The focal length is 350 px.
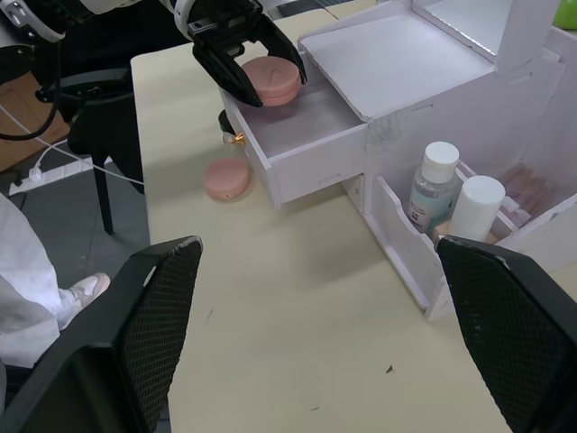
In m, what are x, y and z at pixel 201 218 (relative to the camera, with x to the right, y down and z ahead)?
(-0.095, 0.005, 0.384)

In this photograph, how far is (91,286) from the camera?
1173 mm

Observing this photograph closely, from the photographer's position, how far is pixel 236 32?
12.51 inches

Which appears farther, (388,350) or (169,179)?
(169,179)

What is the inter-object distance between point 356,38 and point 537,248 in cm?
24.9

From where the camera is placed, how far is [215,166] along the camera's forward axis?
422 mm

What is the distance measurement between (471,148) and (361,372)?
0.223 meters

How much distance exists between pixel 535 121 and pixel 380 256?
0.191 meters

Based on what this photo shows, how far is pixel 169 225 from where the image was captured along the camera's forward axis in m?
0.382

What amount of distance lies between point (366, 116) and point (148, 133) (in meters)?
0.345

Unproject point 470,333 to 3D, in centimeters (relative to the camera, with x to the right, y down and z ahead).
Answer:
(4.4, 2.9, 8.5)

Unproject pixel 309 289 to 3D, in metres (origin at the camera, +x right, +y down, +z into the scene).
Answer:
(0.019, 0.067, 0.318)

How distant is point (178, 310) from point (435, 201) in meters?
0.225

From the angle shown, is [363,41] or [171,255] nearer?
[171,255]

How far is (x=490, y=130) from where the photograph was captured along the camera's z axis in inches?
12.45

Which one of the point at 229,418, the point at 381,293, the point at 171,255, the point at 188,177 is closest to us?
the point at 171,255

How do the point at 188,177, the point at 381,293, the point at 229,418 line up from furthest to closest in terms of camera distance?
the point at 188,177, the point at 381,293, the point at 229,418

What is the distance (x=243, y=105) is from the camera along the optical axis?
36.2 centimetres

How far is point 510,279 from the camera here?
0.070 meters

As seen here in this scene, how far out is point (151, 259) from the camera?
74mm

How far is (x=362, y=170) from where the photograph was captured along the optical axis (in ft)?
1.008

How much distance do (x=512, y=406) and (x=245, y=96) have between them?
0.286 m

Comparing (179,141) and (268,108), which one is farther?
(179,141)
